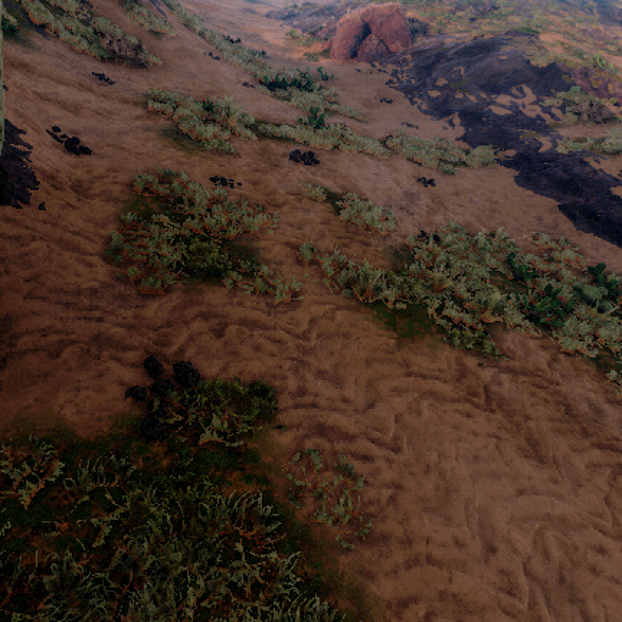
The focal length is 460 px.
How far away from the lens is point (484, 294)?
21.8 ft

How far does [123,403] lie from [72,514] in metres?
0.88

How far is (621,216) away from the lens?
1085 cm

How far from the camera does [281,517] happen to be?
9.80 ft

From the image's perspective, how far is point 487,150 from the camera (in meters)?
14.3

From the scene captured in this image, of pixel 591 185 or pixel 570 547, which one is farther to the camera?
pixel 591 185

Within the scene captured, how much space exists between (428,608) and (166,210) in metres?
4.97

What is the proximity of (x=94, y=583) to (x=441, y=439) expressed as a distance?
2930 millimetres

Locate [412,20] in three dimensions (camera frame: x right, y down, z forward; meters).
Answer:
(5.39, -15.63, 25.15)

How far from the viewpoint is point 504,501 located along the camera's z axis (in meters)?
3.80

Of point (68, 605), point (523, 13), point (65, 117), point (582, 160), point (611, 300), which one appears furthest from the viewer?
point (523, 13)

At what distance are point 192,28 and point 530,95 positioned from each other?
12290 millimetres

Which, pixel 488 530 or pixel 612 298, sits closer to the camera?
pixel 488 530

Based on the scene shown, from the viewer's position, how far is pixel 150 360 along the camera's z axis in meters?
3.59

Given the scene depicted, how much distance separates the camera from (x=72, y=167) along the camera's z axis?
19.0 feet

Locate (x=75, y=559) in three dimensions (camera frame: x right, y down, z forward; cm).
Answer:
(-125, 131, 236)

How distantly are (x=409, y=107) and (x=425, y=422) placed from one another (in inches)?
640

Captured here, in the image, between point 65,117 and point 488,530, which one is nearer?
point 488,530

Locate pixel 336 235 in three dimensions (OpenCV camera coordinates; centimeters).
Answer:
(36, -114, 698)

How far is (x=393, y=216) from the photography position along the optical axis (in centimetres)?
818

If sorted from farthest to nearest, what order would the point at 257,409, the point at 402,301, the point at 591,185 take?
the point at 591,185 → the point at 402,301 → the point at 257,409

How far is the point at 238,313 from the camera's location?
4600 mm

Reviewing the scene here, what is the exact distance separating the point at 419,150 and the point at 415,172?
187cm
